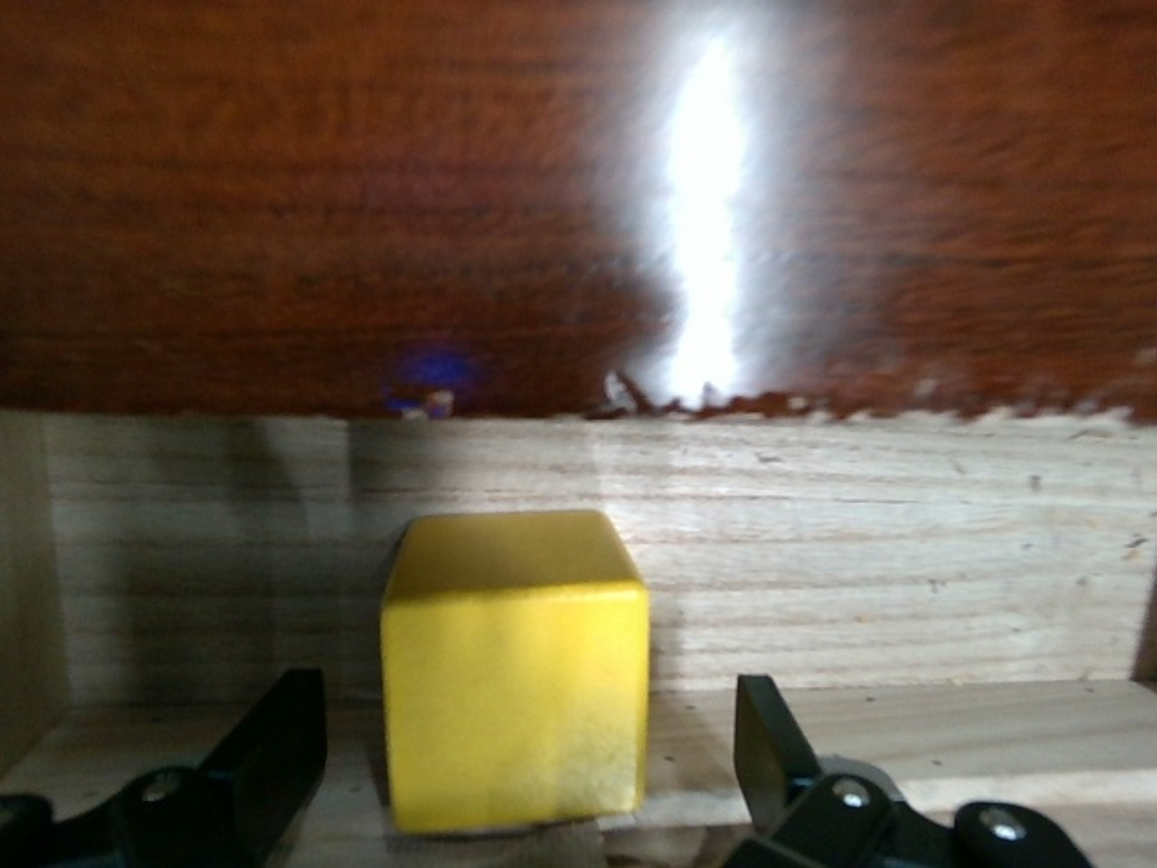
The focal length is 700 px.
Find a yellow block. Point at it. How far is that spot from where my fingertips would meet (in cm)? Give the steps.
Where the fingertips would meet: at (536, 691), depth ≈ 16.4 cm
Yellow block: at (512, 613), depth ≈ 12.7 cm
Forward = object depth − fingertip depth = 12.7 − 16.4 = -3.7 cm
Right of the fingertips ≈ -0.2 cm
Down from the fingertips ≈ -2.8 cm
Straight-line distance = √(forward² + right² + down²) = √((-3.7)² + (-0.2)² + (-2.8)²) = 4.6 cm
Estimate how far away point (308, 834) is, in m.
0.14
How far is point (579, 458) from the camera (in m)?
0.17
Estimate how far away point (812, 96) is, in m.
0.08
